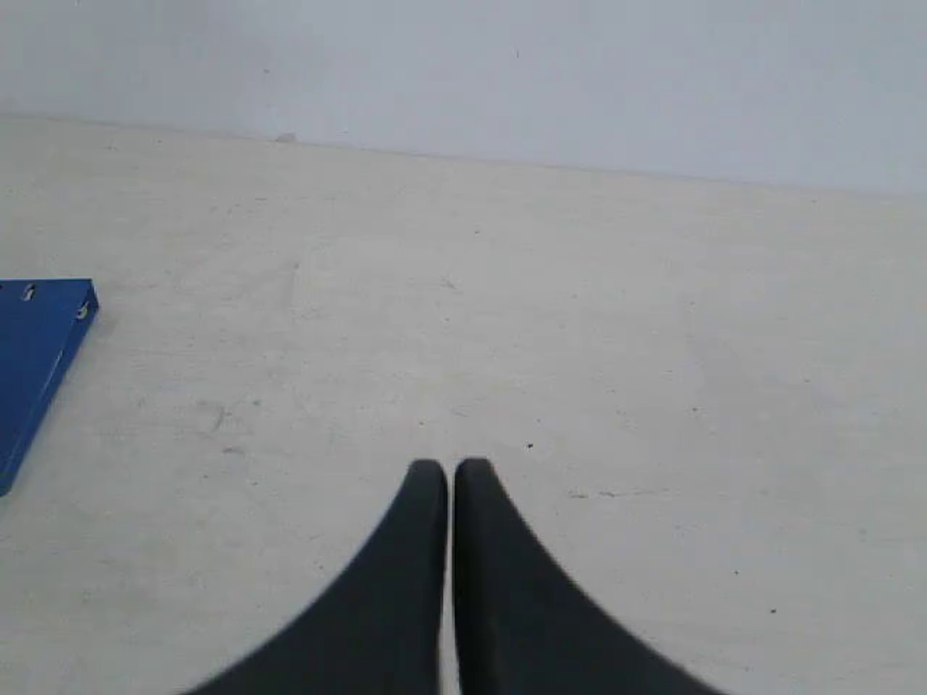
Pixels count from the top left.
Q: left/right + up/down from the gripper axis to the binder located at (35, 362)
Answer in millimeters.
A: 224 millimeters to the left, then 85 millimeters down.
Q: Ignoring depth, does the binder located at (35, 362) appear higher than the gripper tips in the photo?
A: Yes.
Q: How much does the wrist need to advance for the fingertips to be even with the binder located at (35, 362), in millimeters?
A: 253 millimeters.
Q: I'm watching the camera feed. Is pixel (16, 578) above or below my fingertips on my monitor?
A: Below.
